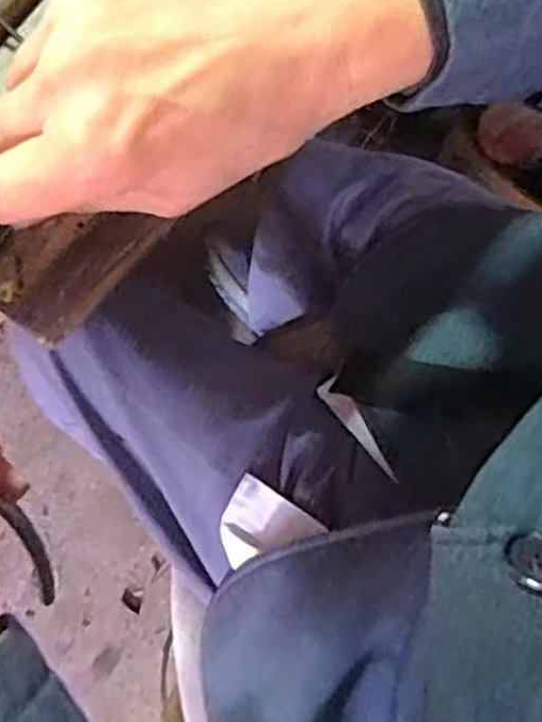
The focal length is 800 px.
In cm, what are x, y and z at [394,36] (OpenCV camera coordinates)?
(3.8, -10.1, 24.4)

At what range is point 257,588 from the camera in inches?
18.09

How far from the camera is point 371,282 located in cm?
53.3

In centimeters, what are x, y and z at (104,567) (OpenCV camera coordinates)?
(-20.3, 24.0, 98.5)

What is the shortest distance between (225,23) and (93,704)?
90.7 centimetres

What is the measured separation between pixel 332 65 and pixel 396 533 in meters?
0.248

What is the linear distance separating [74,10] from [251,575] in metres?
0.328

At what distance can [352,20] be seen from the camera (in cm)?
24.0

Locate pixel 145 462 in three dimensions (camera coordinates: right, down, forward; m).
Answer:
(-0.080, 0.061, 0.508)

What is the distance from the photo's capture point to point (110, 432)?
517 millimetres

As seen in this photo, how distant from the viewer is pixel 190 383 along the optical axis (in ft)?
1.649

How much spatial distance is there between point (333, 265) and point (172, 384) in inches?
5.69

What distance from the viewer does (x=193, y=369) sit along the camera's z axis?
1.692 feet

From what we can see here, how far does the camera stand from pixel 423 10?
0.799 feet

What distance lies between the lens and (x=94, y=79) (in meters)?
0.218

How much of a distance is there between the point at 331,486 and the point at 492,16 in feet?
0.930

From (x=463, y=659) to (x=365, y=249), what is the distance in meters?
0.269

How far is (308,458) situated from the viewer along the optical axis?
47.8cm
